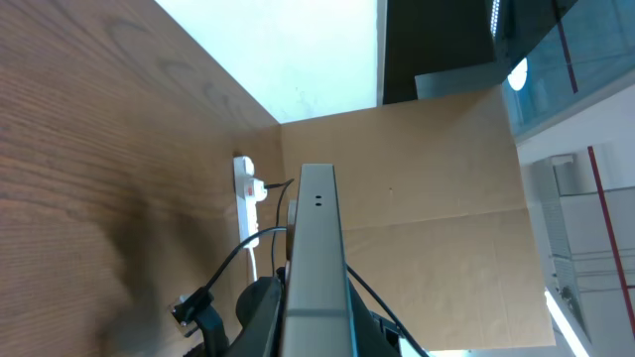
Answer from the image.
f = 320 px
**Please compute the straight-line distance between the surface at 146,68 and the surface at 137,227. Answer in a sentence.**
The segment joining the surface at 146,68 and the surface at 137,227 has a length of 0.235 meters.

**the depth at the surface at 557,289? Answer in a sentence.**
The z-distance from the camera to the surface at 557,289 is 2.974 meters.

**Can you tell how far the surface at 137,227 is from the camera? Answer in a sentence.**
In camera coordinates, the surface at 137,227 has a depth of 0.414 meters.

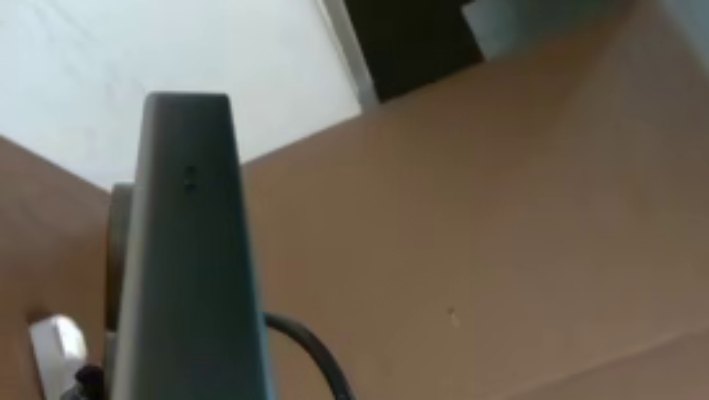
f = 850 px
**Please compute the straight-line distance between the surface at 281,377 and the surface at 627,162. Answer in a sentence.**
The segment joining the surface at 281,377 and the surface at 627,162 has a length of 0.520 meters.

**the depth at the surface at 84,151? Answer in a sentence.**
The z-distance from the camera to the surface at 84,151 is 0.982 meters.

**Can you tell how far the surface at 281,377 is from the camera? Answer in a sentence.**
In camera coordinates, the surface at 281,377 has a depth of 1.157 meters.

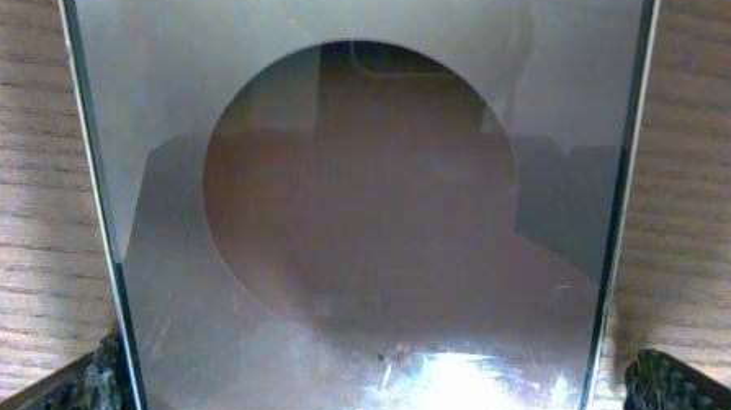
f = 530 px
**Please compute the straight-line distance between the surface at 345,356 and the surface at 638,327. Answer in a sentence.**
The segment joining the surface at 345,356 and the surface at 638,327 has a length of 0.054 meters.

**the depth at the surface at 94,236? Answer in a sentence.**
The z-distance from the camera to the surface at 94,236 is 0.091 meters.

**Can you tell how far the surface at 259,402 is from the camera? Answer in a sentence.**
In camera coordinates, the surface at 259,402 has a depth of 0.100 meters.

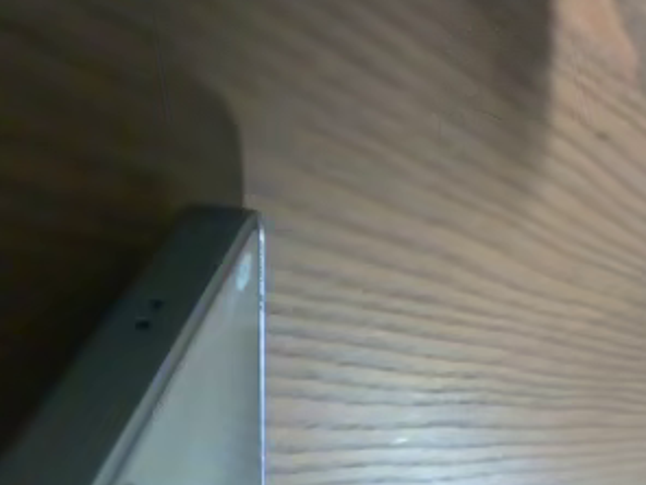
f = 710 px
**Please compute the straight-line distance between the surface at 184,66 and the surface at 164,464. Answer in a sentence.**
The segment joining the surface at 184,66 and the surface at 164,464 has a length of 0.041 meters.

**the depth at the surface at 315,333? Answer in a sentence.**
The z-distance from the camera to the surface at 315,333 is 0.111 meters.

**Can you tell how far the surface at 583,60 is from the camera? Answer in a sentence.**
In camera coordinates, the surface at 583,60 has a depth of 0.120 meters.

